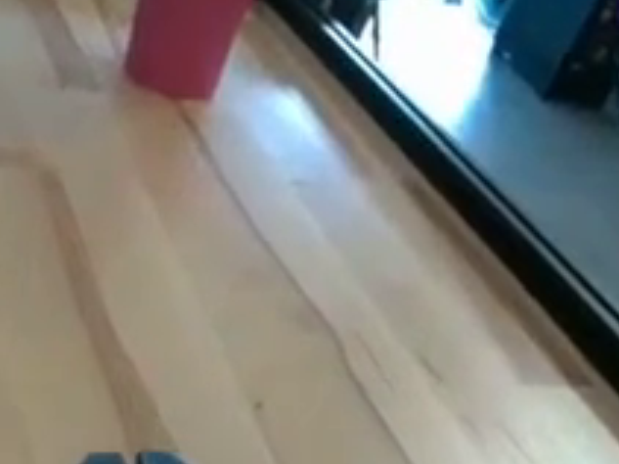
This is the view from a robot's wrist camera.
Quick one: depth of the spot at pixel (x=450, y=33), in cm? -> 396.3
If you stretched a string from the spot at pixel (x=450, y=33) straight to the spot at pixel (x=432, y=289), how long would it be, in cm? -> 358.0
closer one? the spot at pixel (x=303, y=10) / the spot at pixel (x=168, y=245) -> spot at pixel (x=168, y=245)
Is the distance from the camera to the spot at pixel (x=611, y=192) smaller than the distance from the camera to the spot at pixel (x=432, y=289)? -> No.
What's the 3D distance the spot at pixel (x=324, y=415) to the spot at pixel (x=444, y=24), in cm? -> 379.9
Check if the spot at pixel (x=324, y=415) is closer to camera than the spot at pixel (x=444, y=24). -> Yes.
